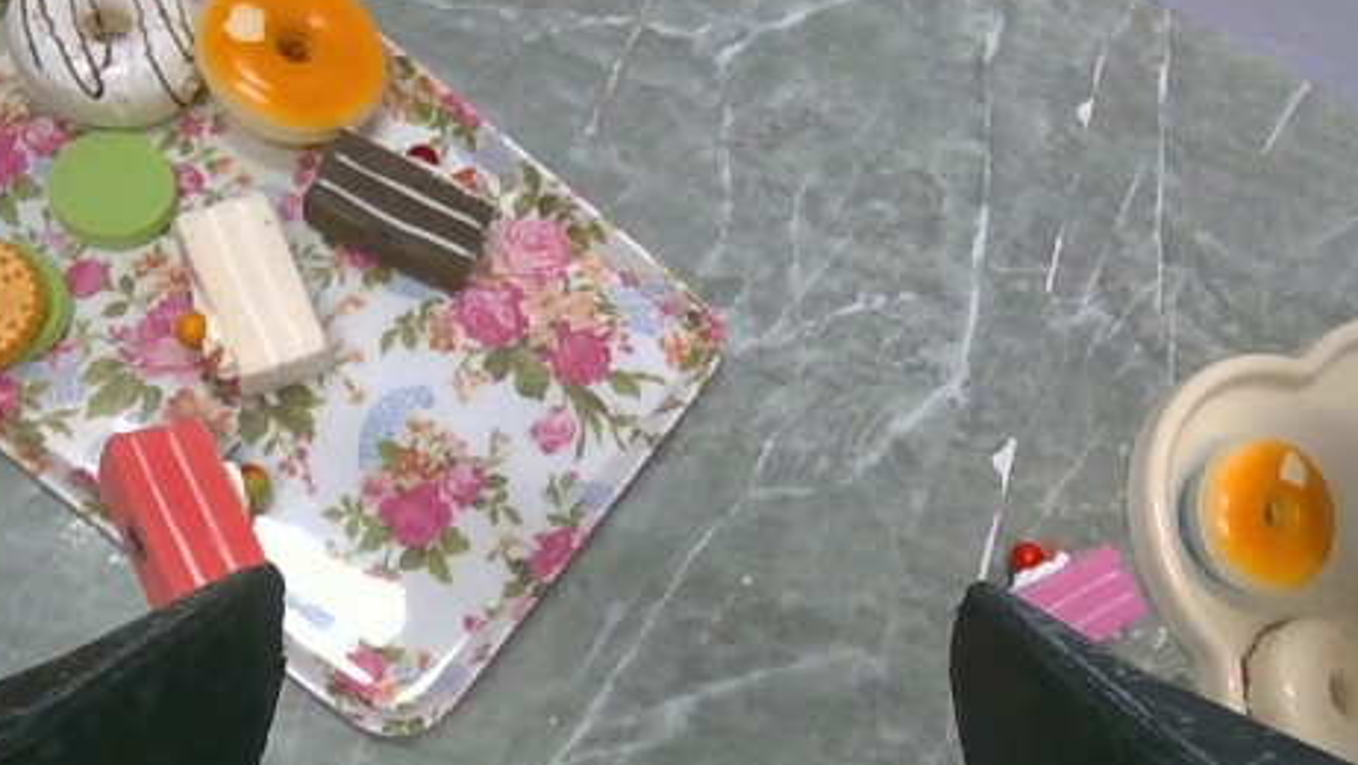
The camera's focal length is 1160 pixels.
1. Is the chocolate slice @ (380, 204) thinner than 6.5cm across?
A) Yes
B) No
A
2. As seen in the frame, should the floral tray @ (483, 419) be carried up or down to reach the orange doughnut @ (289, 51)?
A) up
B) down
A
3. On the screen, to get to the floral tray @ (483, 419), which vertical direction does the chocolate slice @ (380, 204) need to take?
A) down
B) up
A
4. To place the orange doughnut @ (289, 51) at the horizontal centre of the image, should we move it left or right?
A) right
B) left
A
